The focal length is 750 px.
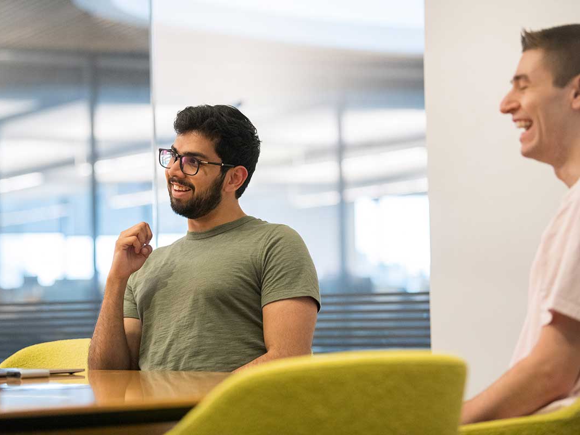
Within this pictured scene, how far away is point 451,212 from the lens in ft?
10.7

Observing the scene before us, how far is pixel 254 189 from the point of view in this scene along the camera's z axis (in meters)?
5.98

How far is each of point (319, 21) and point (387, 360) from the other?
5189 mm

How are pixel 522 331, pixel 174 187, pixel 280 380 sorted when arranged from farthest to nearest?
pixel 174 187
pixel 522 331
pixel 280 380

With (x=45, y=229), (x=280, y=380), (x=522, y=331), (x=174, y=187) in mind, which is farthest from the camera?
(x=45, y=229)

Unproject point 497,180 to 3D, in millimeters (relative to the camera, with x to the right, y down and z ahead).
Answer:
(863, -155, 3137)

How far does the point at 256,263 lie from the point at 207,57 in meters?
3.91

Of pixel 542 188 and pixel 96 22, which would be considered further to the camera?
pixel 96 22

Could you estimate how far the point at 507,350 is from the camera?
3122 millimetres

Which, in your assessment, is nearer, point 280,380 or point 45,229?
point 280,380

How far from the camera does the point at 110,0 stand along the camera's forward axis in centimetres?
604

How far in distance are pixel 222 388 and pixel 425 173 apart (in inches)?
194

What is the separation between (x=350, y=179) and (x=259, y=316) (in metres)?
3.58

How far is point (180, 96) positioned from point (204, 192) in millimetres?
3621

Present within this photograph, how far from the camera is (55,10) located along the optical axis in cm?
605

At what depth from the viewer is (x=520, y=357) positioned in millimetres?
1957

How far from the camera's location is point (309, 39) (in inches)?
235

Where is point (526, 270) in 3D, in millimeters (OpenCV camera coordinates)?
(958, 215, 3062)

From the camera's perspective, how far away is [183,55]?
5.98 m

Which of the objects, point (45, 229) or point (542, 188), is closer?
point (542, 188)

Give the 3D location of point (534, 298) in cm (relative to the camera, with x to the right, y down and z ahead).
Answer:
(64, 21, 199)

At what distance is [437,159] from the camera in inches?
129

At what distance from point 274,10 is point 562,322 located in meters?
4.76
